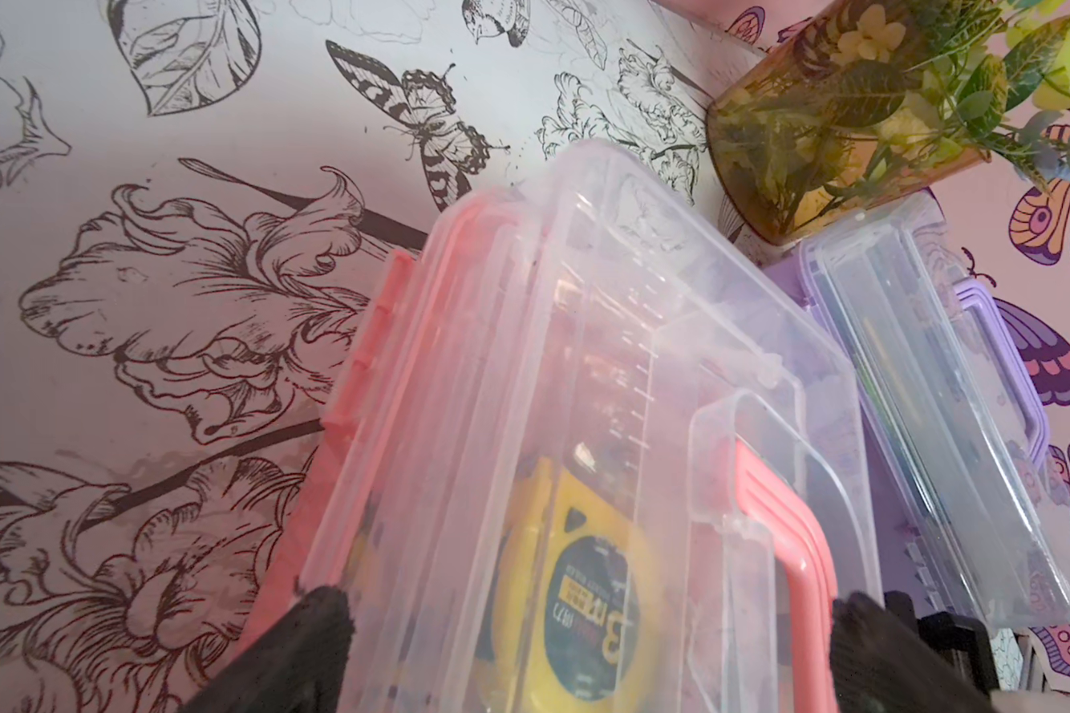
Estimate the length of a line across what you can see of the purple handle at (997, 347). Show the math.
Actual size ≈ 12.4 cm
Edge pixels: (967, 280), (1047, 454)
Apparent size = sqrt((1047 - 967)^2 + (454 - 280)^2) = 192 px
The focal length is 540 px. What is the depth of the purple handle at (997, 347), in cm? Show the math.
Depth = focal length * actual size / apparent size = 540 * 12.4 / 192 = 34.9 cm
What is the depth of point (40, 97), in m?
0.162
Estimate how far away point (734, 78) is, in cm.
54.9
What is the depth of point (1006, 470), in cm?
31.8
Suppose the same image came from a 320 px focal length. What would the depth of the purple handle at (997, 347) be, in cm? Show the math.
Depth = focal length * actual size / apparent size = 320 * 12.4 / 192 = 20.7 cm
